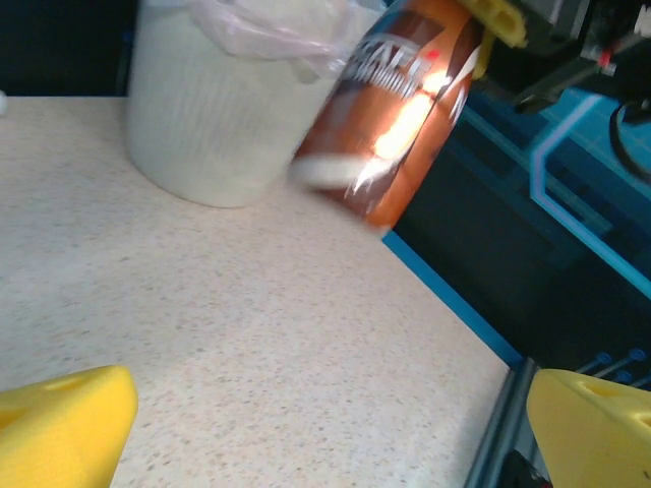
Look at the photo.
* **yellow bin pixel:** Not in this picture.
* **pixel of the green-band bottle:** No green-band bottle visible.
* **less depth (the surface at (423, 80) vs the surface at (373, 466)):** The surface at (423, 80).
